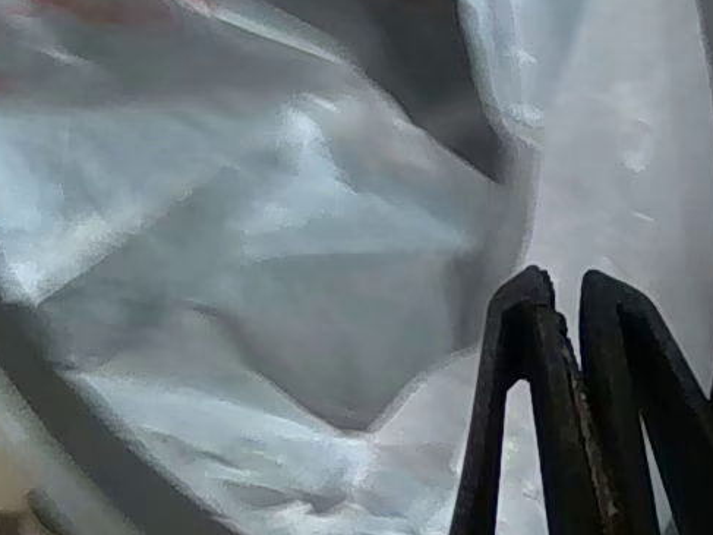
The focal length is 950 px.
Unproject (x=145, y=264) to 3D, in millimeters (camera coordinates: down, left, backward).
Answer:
(0, 54, -259)

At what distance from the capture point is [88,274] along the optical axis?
0.860 feet

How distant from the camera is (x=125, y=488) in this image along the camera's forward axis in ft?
0.805

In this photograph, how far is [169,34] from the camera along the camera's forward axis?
25.8 centimetres

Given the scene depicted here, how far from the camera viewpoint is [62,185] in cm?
25.8

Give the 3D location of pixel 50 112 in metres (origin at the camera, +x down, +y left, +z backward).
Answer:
(-0.038, 0.075, -0.253)

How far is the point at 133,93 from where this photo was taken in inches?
9.98

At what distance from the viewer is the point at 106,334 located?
10.21 inches

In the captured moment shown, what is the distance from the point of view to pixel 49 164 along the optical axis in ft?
0.844

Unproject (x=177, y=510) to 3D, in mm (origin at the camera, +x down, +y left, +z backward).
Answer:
(62, 44, -242)

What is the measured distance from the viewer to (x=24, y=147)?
0.256m

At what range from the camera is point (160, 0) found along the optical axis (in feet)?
0.848
